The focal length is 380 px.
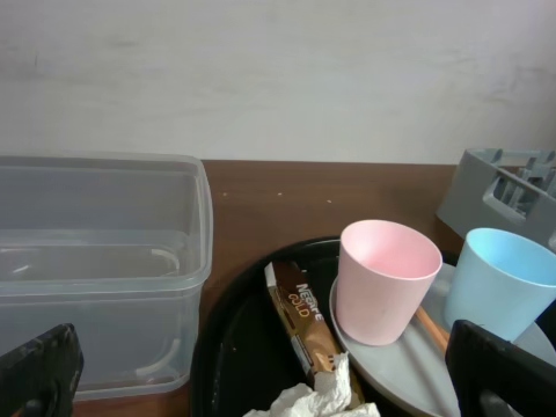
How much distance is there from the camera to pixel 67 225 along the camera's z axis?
37.5 centimetres

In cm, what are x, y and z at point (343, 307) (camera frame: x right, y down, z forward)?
(5.3, 8.1, 30.9)

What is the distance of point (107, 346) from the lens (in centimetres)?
23.0

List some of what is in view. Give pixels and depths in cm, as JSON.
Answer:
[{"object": "tissue", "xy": [319, 392], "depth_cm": 22.6}]

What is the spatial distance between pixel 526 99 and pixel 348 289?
66.0 centimetres

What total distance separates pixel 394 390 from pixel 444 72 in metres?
0.56

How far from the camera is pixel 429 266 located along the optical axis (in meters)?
0.29

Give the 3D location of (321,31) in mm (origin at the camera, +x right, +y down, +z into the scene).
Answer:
(65, -267, 570)

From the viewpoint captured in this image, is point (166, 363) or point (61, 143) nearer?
point (166, 363)

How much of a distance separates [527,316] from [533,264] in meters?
0.05

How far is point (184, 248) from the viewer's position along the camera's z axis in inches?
15.59

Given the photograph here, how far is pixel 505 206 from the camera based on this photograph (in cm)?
45.4

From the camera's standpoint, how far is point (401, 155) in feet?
2.35

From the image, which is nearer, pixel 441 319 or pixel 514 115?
pixel 441 319

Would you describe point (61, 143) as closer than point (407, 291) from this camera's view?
No

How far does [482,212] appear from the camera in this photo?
47.8 centimetres

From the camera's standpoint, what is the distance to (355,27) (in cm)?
57.9

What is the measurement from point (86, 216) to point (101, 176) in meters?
0.05
